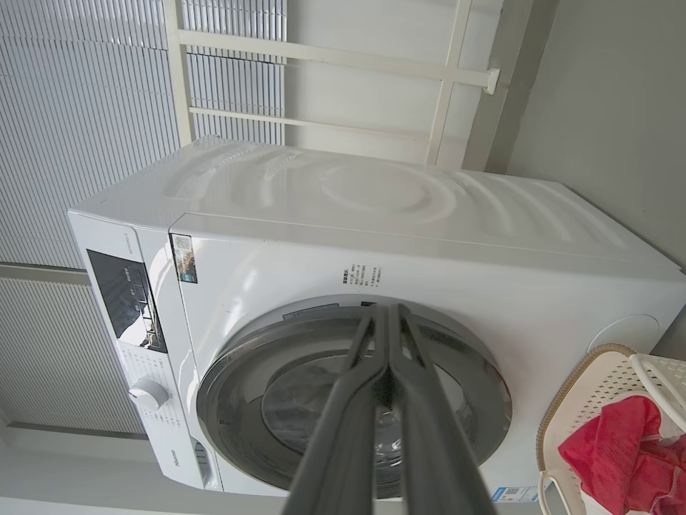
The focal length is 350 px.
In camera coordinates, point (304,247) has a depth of 40.7 cm.
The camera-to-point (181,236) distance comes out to 41.6 cm.
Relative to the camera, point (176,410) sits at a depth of 57.6 cm.
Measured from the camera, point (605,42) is 64.7 cm away.
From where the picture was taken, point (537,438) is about 53.3 cm away.
